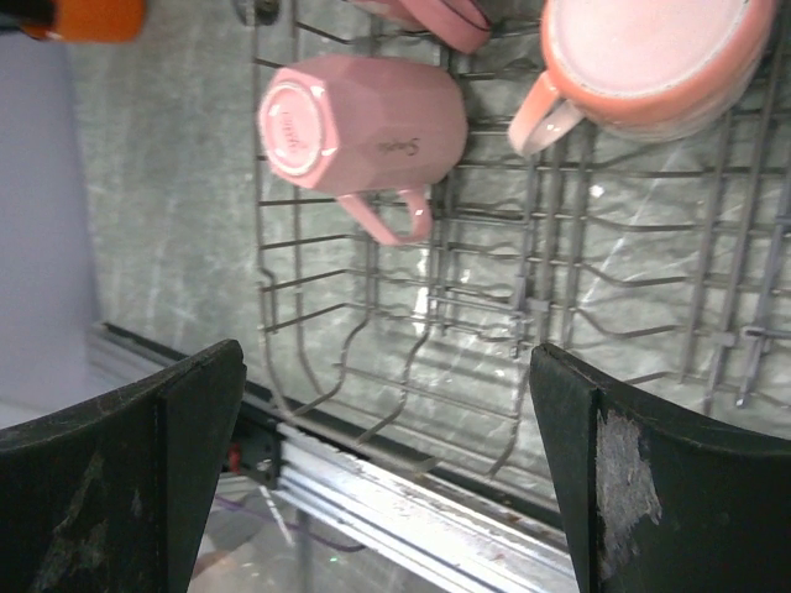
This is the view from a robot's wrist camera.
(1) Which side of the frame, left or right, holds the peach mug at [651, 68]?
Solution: right
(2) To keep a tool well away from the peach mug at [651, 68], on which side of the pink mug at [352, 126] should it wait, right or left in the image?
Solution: left
